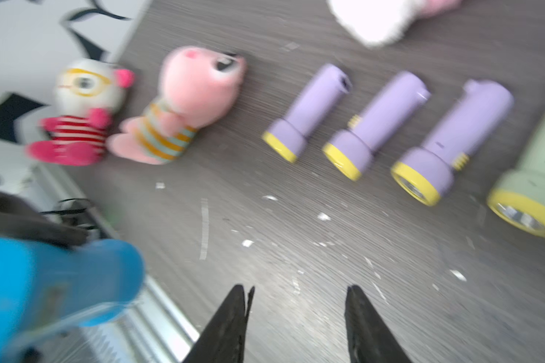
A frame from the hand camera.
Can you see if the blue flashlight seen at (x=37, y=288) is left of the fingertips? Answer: yes
